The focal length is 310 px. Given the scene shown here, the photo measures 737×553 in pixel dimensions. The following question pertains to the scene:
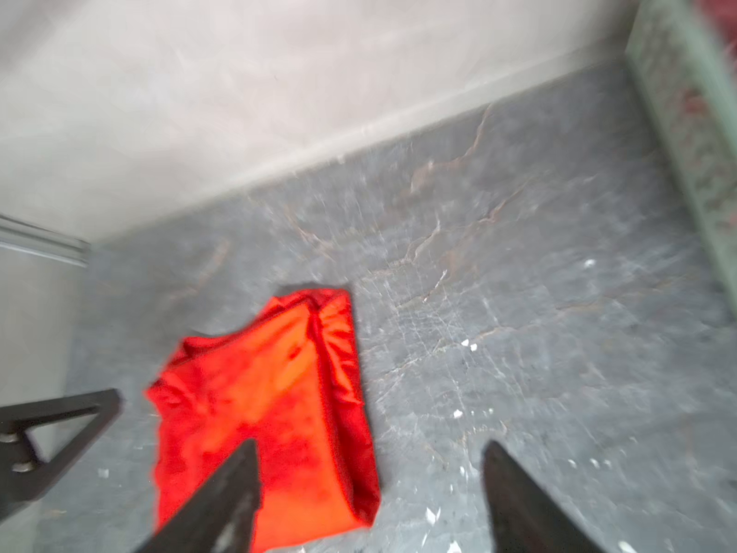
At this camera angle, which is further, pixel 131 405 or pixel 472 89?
pixel 131 405

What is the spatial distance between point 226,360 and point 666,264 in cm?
40.1

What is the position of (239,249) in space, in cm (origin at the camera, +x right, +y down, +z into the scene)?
(-16.4, -3.2, 39.6)

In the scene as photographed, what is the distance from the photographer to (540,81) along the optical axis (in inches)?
11.20

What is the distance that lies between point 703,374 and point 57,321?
86.9cm

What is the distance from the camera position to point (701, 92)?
17.0 cm

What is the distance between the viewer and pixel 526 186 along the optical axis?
267 millimetres

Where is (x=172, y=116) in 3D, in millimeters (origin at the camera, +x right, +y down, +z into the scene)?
(-213, -163, 340)

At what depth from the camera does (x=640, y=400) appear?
0.206 metres

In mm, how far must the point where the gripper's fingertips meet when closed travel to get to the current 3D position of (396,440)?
193

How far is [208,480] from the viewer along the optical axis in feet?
0.254

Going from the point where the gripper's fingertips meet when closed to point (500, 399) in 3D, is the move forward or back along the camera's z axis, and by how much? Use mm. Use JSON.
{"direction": "forward", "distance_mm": 146}

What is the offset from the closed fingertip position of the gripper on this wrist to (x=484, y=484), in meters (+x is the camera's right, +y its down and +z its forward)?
(0.035, 0.008, -0.002)

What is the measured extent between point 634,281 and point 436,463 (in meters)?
0.197

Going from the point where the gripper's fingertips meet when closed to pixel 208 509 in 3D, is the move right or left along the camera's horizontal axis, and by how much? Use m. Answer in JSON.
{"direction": "left", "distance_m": 0.035}

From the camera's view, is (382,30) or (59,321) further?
(59,321)

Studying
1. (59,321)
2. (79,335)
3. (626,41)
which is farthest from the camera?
(59,321)

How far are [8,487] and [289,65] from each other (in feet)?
1.186

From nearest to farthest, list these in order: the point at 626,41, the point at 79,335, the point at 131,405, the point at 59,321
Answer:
the point at 626,41 → the point at 131,405 → the point at 79,335 → the point at 59,321

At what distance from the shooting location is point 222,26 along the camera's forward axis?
0.846ft

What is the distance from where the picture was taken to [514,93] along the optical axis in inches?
11.50

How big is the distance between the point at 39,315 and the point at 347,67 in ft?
2.176

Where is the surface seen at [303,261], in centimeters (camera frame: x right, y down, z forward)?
(-7.4, -1.6, 35.1)

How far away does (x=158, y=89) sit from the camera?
0.308m

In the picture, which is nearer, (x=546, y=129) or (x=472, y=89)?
(x=546, y=129)

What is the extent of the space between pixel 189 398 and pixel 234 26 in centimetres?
34.8

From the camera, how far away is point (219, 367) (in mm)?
348
